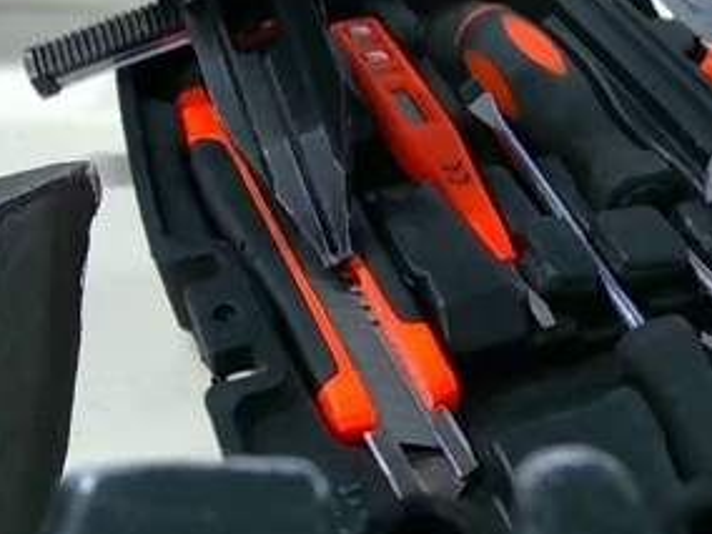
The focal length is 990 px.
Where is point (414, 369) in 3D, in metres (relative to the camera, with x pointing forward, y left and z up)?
(0.210, -0.013, -0.021)

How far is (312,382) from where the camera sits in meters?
0.210

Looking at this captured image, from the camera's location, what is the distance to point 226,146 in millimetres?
252

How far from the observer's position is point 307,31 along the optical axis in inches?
9.17

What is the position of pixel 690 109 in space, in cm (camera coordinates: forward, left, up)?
(26.2, -9.0, 4.2)

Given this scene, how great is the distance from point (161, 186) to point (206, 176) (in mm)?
12

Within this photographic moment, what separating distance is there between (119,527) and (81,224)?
0.056m

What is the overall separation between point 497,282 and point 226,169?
0.242 feet

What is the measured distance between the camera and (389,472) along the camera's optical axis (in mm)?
195

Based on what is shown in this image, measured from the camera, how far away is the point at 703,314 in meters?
0.230

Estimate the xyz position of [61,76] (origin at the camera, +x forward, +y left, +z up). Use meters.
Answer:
(0.262, 0.079, 0.051)

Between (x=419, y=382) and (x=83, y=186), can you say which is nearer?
(x=83, y=186)

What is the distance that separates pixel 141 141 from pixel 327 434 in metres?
0.094

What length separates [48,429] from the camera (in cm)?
8.2

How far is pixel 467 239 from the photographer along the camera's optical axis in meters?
0.232

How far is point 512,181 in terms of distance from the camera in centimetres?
25.1

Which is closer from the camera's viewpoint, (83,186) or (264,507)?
(264,507)

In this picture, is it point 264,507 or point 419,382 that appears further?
point 419,382

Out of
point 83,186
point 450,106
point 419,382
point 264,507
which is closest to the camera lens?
point 264,507

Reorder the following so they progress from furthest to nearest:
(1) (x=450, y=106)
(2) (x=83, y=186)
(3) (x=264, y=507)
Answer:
1. (1) (x=450, y=106)
2. (2) (x=83, y=186)
3. (3) (x=264, y=507)

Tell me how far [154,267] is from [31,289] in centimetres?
19.2

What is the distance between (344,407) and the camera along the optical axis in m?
0.202
